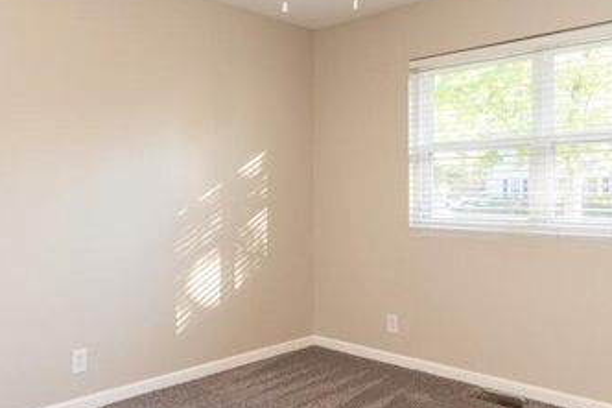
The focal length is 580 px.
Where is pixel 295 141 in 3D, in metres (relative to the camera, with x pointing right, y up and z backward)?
(-0.08, 0.48, -4.41)

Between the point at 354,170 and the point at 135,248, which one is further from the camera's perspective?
the point at 354,170

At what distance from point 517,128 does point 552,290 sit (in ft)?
3.15

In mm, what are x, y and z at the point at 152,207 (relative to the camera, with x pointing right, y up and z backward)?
(-935, -20, -3477)

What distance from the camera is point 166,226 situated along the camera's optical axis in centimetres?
355

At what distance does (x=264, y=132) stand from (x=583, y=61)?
6.82 ft

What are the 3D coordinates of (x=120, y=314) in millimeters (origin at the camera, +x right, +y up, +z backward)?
(-1074, -638, -3331)

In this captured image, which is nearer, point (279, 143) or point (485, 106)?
point (485, 106)

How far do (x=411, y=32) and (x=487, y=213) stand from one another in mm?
1321

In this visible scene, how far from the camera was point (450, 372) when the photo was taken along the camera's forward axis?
3760 mm

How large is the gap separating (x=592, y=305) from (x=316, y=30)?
2.76 metres

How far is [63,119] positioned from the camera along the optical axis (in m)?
3.05

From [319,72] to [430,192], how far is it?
4.42 ft

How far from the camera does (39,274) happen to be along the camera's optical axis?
118 inches

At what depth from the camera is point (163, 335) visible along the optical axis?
139 inches

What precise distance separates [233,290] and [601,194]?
2335mm

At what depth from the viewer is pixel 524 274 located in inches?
135

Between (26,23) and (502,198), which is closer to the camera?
(26,23)

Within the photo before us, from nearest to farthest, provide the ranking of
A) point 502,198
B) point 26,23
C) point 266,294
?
point 26,23 < point 502,198 < point 266,294

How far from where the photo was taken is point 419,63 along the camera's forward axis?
3886mm

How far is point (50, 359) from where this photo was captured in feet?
9.98

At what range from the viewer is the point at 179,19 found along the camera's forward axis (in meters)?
3.60

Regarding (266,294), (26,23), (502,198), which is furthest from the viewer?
(266,294)
